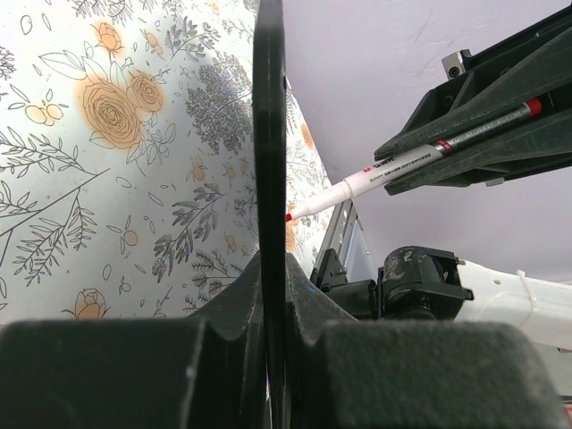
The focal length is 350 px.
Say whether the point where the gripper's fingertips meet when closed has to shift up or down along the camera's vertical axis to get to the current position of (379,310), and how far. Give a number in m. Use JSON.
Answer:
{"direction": "down", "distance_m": 0.077}

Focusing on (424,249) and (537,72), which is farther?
(424,249)

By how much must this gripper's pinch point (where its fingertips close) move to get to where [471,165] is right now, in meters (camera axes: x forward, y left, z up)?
(-0.001, -0.084, 0.040)

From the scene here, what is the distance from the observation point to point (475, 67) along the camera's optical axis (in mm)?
180

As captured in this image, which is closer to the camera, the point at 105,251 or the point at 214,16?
the point at 105,251

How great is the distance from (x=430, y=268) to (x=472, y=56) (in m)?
0.21

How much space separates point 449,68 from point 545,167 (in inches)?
2.94

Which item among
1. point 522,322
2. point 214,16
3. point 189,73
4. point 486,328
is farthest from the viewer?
point 214,16

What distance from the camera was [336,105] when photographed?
0.58 meters

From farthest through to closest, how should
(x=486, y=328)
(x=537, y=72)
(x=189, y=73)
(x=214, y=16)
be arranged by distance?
(x=214, y=16) > (x=189, y=73) > (x=537, y=72) > (x=486, y=328)

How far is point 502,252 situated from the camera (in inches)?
25.15

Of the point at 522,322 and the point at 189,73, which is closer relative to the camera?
the point at 189,73

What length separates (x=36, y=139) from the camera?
0.542ft

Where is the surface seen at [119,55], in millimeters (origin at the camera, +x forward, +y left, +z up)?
(228, 105, 106)

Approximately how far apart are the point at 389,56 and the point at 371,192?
23.1cm

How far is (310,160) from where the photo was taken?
526 mm

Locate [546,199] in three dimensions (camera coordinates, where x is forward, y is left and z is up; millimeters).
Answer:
(570, -440, 30)

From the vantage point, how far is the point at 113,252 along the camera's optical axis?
0.19 meters

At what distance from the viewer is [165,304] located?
210 mm

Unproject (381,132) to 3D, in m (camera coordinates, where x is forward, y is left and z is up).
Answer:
(0.582, -0.170, 0.141)

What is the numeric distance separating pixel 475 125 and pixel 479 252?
0.59 m

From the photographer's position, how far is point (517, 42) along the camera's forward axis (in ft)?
0.58

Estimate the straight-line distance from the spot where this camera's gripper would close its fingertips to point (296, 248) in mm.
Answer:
251

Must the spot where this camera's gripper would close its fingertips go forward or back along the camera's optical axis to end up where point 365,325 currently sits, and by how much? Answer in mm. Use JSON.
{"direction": "back", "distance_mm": 114}

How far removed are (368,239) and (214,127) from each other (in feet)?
1.54

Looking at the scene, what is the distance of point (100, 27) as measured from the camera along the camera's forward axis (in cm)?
22.0
